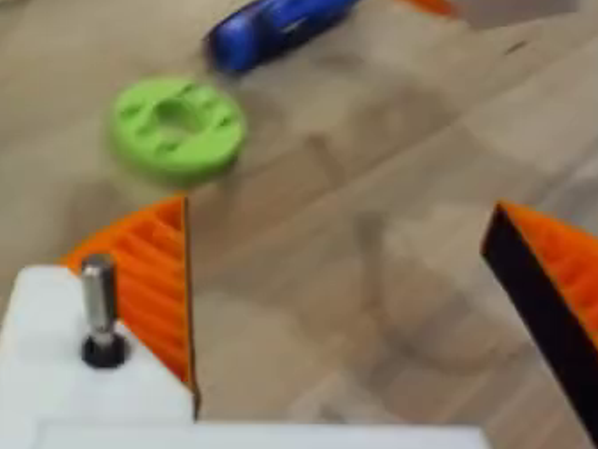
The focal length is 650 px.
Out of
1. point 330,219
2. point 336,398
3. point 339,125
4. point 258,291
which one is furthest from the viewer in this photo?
point 339,125

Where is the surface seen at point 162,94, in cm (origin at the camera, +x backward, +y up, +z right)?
(-43.0, 8.9, -9.3)

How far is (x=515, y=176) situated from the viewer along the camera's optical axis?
52.4cm

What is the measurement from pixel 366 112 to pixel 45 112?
0.25 metres

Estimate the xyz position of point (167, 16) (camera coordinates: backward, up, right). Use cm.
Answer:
(-52.9, 17.6, -11.0)

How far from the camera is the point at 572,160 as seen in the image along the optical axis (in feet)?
1.84

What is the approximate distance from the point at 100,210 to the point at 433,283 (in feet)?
0.70

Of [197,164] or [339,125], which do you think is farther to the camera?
[339,125]

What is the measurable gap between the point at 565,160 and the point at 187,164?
0.32 meters

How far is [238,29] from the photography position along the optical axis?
0.48 m

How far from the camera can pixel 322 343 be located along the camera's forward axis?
37.0cm

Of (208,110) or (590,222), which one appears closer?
(208,110)

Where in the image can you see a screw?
(98, 306)

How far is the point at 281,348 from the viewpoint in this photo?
0.36 m

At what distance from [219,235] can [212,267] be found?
0.03 m

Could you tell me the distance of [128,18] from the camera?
51.3cm

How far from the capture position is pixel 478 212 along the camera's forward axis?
0.48m

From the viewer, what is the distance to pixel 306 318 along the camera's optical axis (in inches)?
14.82
